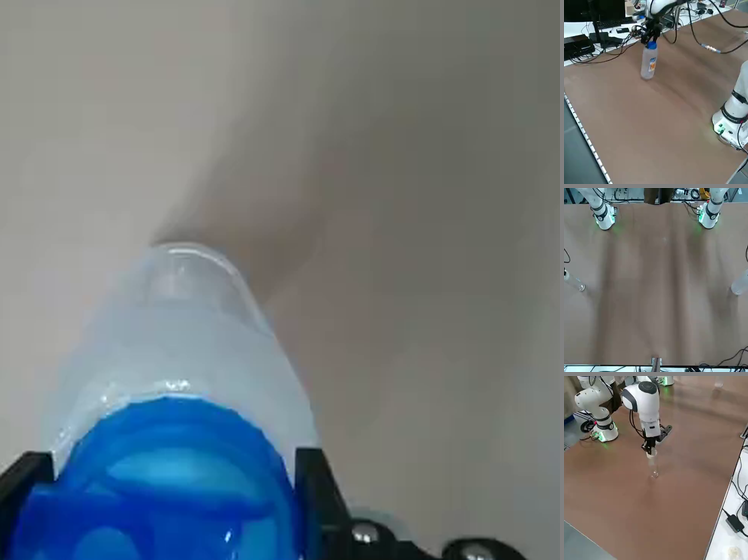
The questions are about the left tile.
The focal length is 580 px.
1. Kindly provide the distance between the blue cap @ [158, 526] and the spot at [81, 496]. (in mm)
18 mm
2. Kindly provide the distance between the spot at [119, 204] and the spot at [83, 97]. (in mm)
62 mm
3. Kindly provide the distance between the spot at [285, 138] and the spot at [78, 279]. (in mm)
144 mm
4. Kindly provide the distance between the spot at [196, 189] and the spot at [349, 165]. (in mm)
88 mm
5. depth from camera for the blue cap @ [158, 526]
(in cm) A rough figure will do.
13 cm
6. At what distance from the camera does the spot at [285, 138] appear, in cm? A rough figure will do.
33 cm
